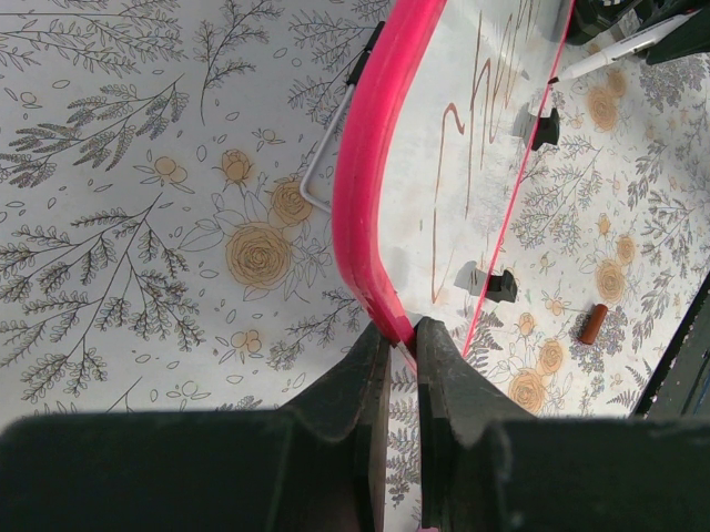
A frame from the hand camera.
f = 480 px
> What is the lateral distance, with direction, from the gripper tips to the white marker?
right by 14.2 cm
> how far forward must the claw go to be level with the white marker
approx. 20.4 cm
